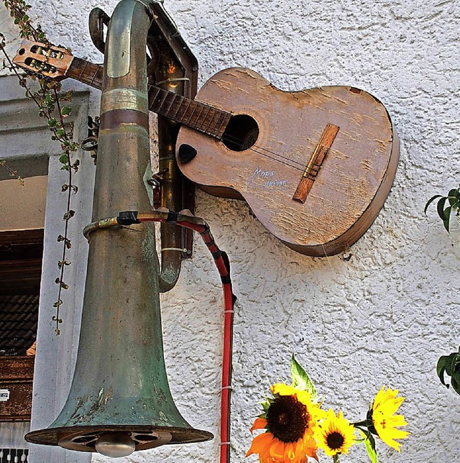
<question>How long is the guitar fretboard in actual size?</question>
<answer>Around 0.42 m.</answer>
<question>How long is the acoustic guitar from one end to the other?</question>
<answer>Around 0.96 m.</answer>
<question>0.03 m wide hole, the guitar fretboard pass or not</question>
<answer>No.</answer>
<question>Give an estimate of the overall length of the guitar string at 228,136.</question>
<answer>Around 0.61 m.</answer>
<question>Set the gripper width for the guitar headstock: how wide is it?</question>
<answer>Around 0.08 m.</answer>
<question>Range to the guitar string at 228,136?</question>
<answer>Around 2.91 m.</answer>
